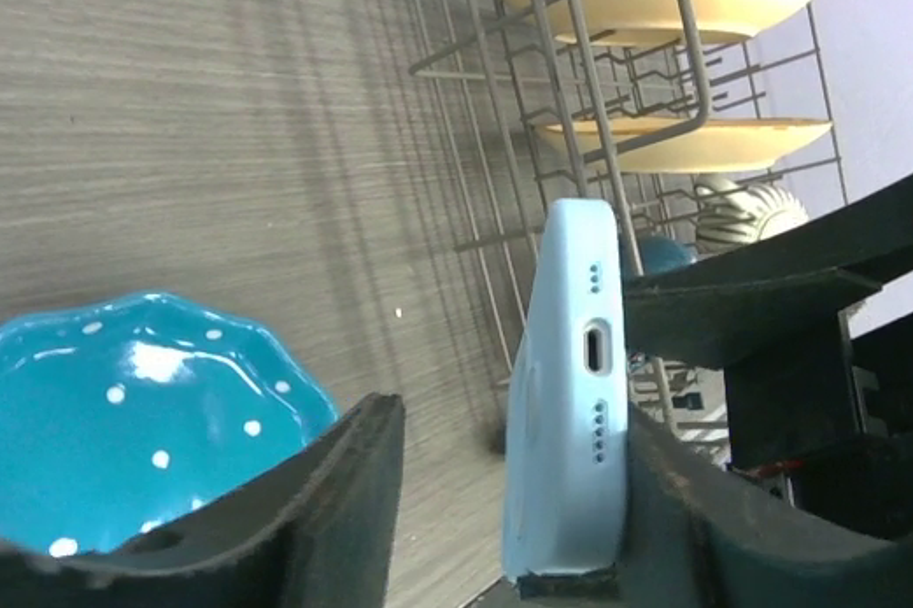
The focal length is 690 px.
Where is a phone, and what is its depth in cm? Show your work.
Position in the image: (568, 400)
Opposite edges: (563, 573), (571, 200)
Size in pixels = √((571 - 563)² + (573 - 200)²) = 373 px
Actual size ≈ 7.0 cm
Depth = focal length × actual size / size in pixels = 690 × 7.0 / 373 = 12.9 cm
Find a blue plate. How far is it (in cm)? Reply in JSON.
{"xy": [116, 414], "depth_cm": 27.9}
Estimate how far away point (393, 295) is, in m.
0.418
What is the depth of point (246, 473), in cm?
32.0
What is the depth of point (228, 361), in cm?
31.7
